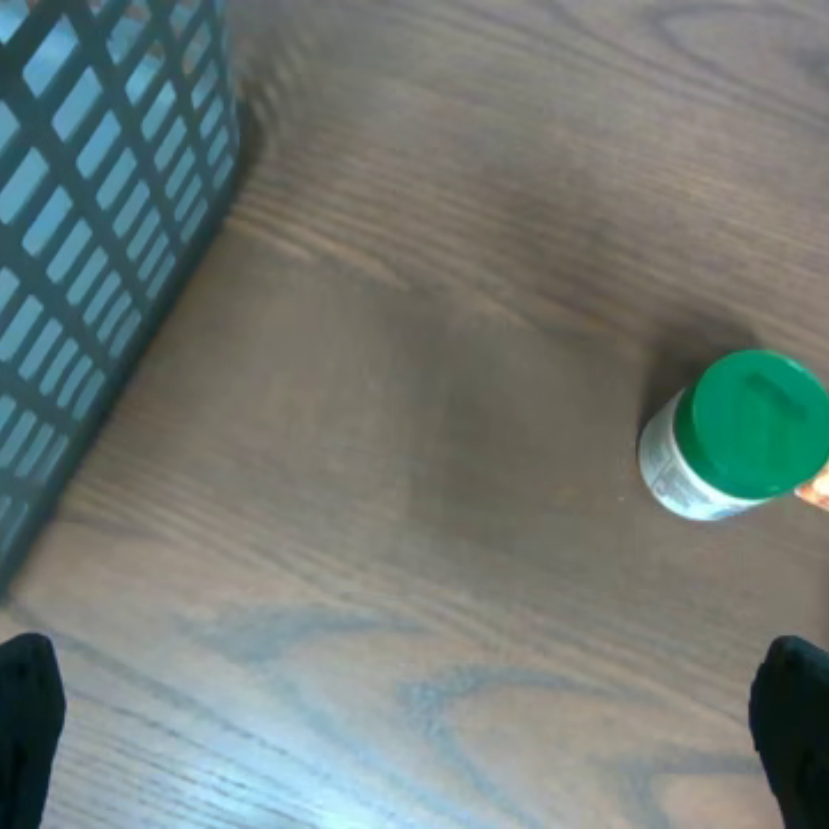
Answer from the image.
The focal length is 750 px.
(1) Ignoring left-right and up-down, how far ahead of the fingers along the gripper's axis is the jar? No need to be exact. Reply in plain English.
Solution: The forward distance from the fingertips along the gripper's pointing direction to the jar is 22 cm.
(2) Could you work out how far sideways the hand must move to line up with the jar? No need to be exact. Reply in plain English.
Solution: For the fingers to line up with the jar, the hand should shift 15 cm right.
